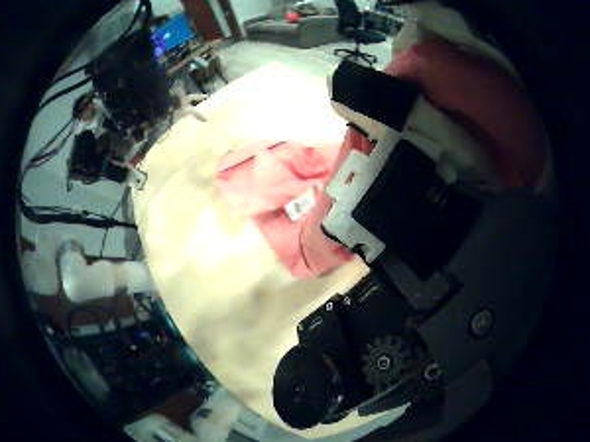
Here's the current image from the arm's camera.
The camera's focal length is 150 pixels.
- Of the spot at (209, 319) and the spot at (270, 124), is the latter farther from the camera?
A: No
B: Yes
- B
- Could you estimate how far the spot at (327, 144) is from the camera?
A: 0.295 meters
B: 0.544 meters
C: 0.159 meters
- A
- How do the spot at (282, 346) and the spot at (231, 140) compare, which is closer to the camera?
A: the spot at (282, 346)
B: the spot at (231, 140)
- A
